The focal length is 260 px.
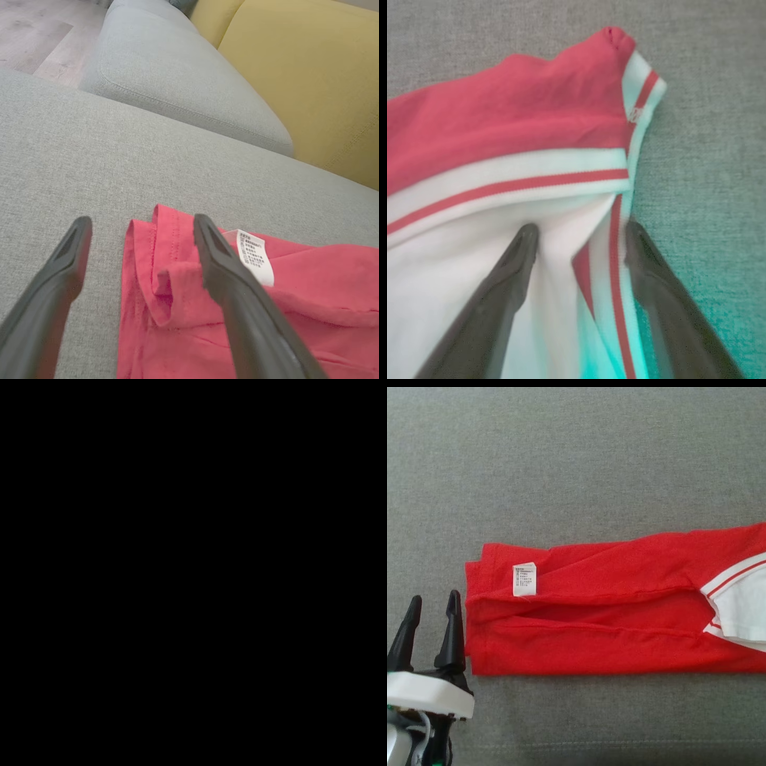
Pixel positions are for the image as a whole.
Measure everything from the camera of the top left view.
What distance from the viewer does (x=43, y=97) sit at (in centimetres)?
29.2

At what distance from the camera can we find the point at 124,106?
0.372 m

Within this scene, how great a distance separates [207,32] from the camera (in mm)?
1697

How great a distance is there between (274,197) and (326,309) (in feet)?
0.477

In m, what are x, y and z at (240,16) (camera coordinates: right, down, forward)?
(0.248, -0.858, 1.352)

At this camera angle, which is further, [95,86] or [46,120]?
[95,86]

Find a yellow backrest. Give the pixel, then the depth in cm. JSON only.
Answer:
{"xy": [330, 80], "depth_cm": 75.6}

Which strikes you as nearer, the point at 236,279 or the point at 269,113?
the point at 236,279

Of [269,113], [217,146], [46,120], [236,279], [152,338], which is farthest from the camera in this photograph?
[269,113]

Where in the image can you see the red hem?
(167, 274)

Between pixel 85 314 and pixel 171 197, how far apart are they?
5.13 inches

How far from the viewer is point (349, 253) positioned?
0.855ft

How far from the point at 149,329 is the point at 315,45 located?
950 millimetres

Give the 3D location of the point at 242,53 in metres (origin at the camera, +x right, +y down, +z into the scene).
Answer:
(0.232, -0.608, 1.226)

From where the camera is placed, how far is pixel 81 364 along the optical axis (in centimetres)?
12.2

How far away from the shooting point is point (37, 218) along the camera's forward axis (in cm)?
16.5

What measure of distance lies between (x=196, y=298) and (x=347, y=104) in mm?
713

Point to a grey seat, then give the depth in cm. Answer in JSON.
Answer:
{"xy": [172, 68], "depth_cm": 65.5}

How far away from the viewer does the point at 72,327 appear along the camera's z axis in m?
0.131

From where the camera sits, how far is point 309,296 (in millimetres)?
214
